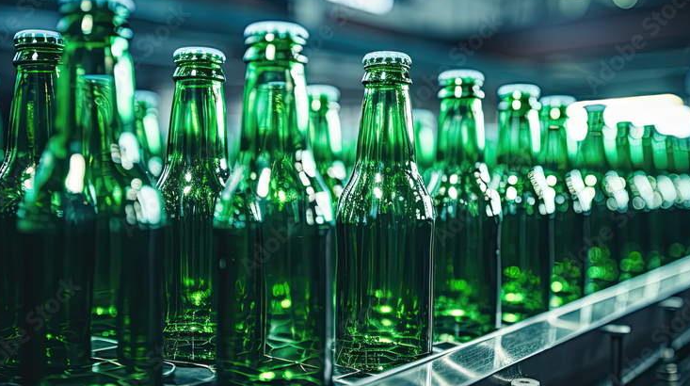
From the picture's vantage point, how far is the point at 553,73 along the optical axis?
2.42 meters

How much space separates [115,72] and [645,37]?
2416 millimetres

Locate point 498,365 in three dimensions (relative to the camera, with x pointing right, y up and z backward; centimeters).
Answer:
(15, -17, -54)

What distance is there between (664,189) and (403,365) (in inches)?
47.0

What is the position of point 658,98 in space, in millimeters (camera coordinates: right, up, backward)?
(1805, 543, -3109)

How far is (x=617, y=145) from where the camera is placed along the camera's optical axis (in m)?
1.28

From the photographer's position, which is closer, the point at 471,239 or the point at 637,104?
the point at 471,239

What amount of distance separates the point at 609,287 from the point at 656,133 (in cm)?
67

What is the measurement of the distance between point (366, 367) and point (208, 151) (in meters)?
0.26

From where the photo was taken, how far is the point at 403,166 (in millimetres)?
580

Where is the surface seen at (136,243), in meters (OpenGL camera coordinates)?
(-0.16, -0.04, -0.44)

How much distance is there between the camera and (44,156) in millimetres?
437

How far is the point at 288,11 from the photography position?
88.0 inches

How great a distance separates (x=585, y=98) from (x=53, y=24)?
7.39 feet

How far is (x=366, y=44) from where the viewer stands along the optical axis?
242 cm

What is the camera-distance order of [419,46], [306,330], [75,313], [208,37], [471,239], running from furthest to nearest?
[419,46]
[208,37]
[471,239]
[306,330]
[75,313]

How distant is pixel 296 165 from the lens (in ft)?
1.69

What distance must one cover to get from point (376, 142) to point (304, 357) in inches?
8.6

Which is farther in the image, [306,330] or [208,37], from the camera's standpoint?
[208,37]

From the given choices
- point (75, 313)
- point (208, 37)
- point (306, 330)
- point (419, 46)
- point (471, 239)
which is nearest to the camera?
point (75, 313)

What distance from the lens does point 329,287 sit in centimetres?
50

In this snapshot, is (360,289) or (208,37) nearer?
(360,289)

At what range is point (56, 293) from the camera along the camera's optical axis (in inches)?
16.7
